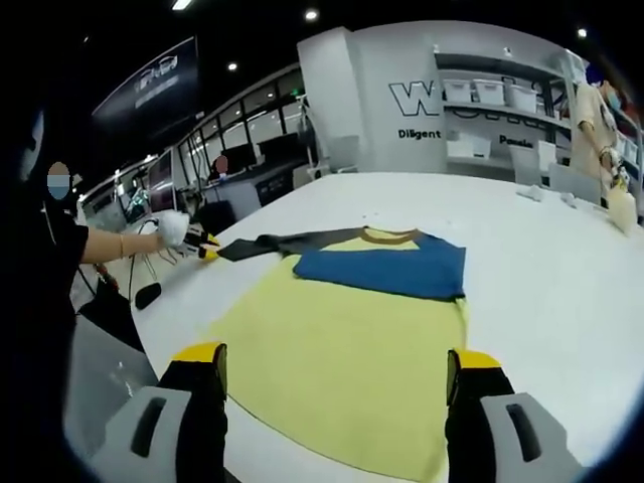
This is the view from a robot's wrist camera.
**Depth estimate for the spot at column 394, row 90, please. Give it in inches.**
76.5 in

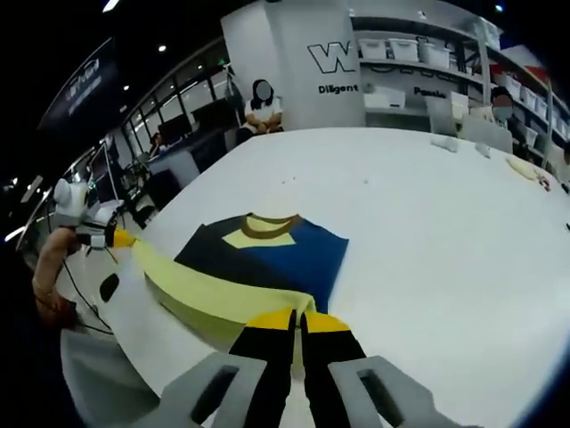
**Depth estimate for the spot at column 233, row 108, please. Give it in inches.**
83.8 in

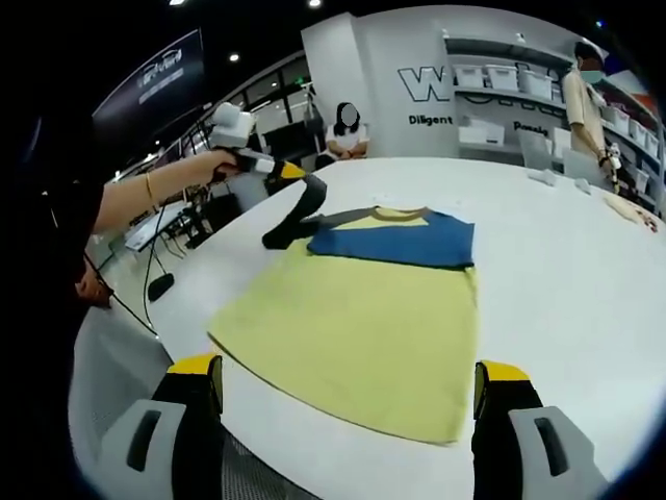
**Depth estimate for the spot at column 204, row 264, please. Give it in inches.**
19.2 in

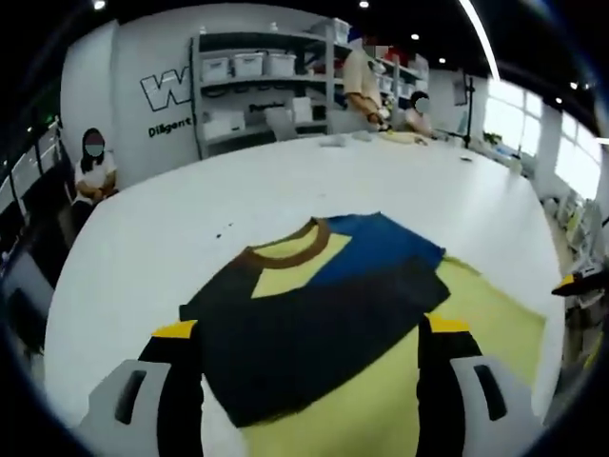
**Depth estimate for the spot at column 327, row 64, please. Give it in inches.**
69.5 in

